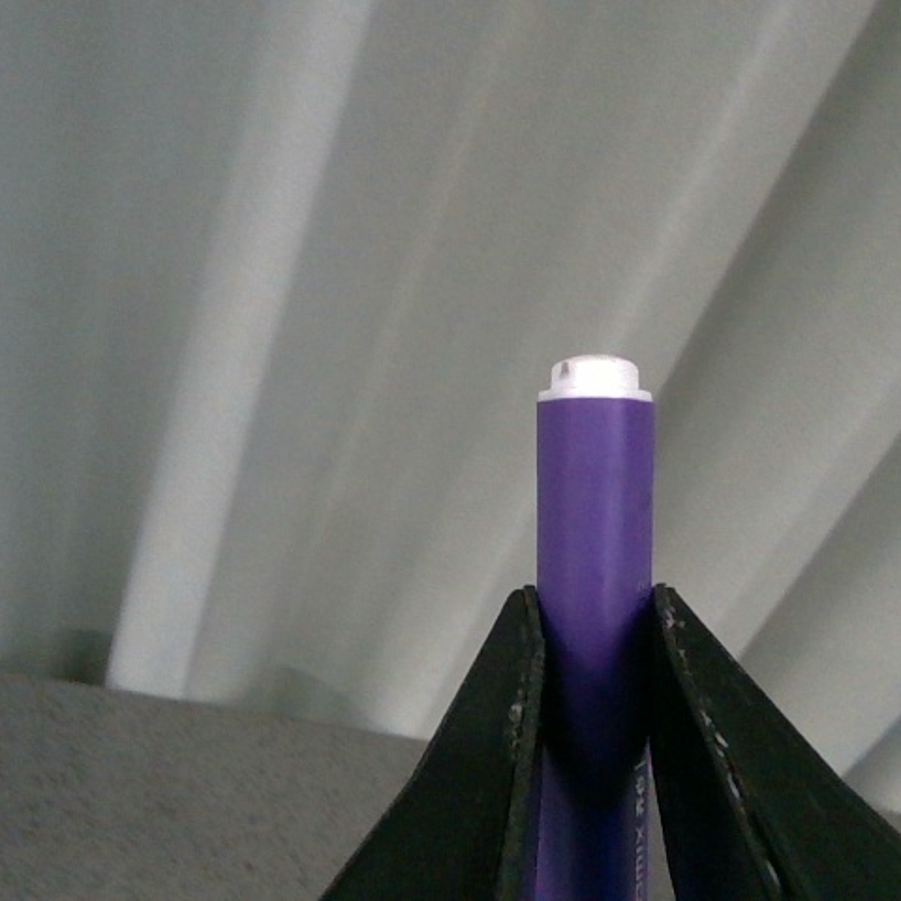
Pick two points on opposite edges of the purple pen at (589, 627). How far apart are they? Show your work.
True size ≈ 1.2 cm
Edge pixels: (544, 627), (645, 628)
Size in the image = √((645 - 544)² + (628 - 627)²) = 101 px
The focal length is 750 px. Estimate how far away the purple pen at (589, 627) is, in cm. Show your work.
Distance = focal length × true size / size in the image = 750 × 1.2 / 101 = 8.9 cm
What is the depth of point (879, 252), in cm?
37.7
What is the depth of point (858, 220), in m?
0.38
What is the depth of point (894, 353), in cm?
39.3
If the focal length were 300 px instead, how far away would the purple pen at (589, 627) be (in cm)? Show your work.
Distance = focal length × true size / size in the image = 300 × 1.2 / 101 = 3.6 cm
